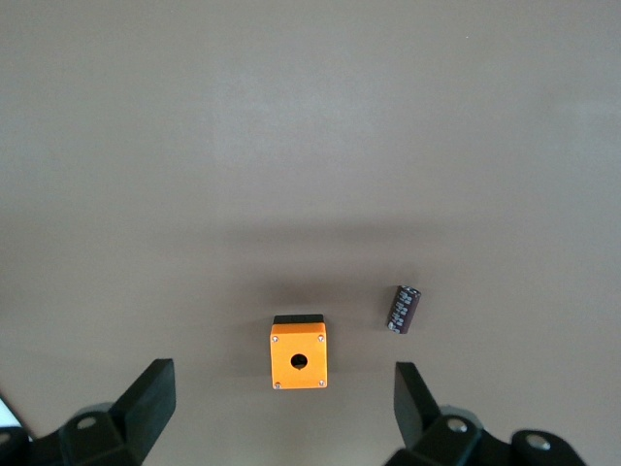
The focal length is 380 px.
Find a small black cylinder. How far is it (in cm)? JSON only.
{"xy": [408, 296], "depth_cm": 51.1}
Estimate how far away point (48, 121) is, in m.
0.480
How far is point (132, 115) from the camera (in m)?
0.481
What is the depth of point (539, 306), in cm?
54.3
